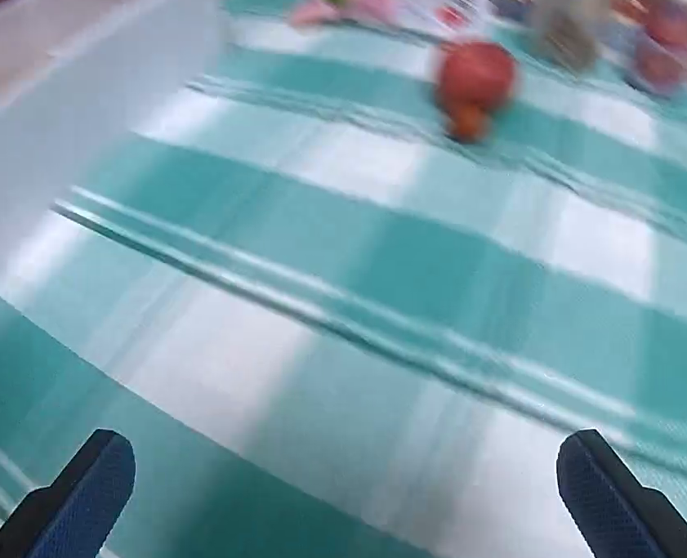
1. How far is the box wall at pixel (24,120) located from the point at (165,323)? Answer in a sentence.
They're about 174 millimeters apart.
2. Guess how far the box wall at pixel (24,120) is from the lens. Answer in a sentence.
Its depth is about 274 millimeters.
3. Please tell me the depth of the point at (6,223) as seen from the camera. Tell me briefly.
287 millimeters from the camera.
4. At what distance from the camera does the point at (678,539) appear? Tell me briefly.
60 millimeters from the camera.
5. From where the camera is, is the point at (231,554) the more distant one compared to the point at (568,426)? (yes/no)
No
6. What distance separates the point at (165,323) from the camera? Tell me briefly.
Somewhere near 261 millimeters.
